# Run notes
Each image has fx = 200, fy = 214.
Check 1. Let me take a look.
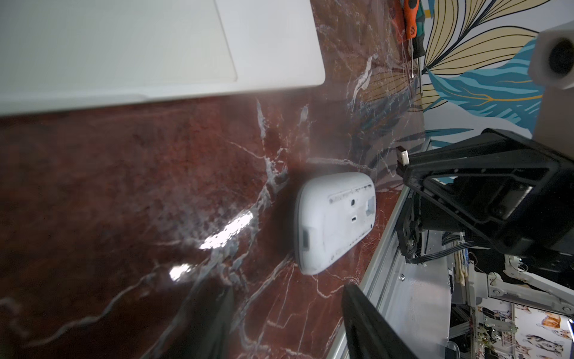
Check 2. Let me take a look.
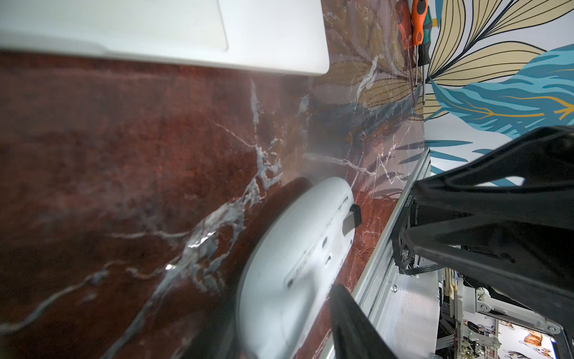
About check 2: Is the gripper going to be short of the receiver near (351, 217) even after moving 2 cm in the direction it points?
Yes.
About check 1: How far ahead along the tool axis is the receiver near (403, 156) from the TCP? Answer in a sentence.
The forward distance from the fingertips along the gripper's pointing direction to the receiver near (403, 156) is 8.9 cm.
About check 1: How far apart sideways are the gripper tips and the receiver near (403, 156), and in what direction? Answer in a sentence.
To line the gripper up with the receiver near (403, 156), it needs to move 9.4 cm to the right.
